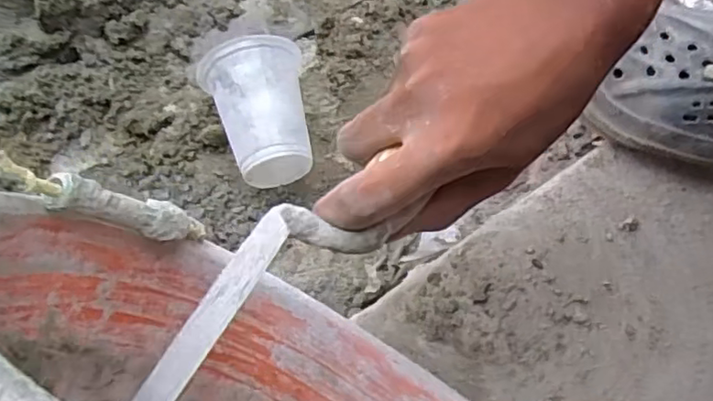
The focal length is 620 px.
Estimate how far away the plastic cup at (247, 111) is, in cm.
51.2
